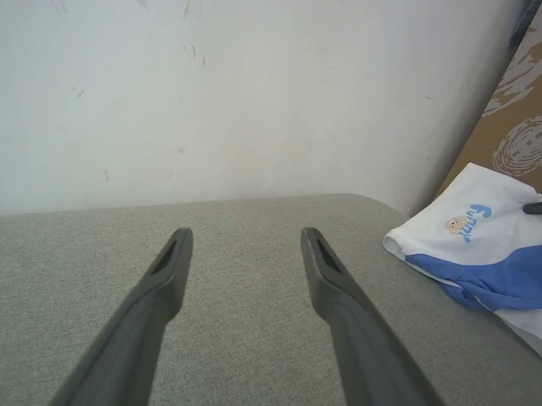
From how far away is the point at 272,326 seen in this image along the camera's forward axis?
229mm

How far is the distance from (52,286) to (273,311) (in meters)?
0.180

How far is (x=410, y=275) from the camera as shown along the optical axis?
35.3 cm

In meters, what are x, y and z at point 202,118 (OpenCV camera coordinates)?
(-0.120, -0.149, 0.481)

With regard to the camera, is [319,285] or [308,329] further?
[308,329]

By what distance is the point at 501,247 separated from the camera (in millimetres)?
321

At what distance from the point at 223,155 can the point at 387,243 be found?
1.069ft

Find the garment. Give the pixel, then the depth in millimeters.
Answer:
[494,248], 325 millimeters

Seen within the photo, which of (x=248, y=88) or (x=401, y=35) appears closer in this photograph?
(x=248, y=88)

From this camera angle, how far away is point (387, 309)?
28.1cm

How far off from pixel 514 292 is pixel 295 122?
1.449 ft

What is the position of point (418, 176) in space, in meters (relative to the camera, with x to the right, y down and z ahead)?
(0.489, -0.088, 0.961)

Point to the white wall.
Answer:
[178,85]

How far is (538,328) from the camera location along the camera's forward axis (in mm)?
282

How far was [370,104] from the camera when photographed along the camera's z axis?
672mm

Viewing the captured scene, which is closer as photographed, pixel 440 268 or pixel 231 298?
pixel 231 298

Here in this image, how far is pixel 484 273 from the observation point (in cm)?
31.9

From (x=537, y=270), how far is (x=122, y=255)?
0.414 metres

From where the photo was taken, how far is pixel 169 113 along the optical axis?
1.472ft
